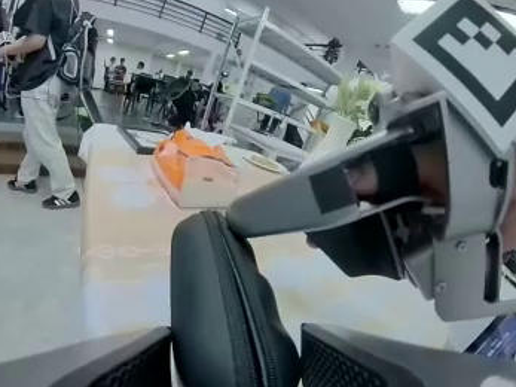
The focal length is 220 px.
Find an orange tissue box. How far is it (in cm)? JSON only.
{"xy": [198, 174], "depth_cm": 28.6}
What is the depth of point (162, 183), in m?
0.330
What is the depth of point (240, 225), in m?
0.132
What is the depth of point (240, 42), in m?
2.206
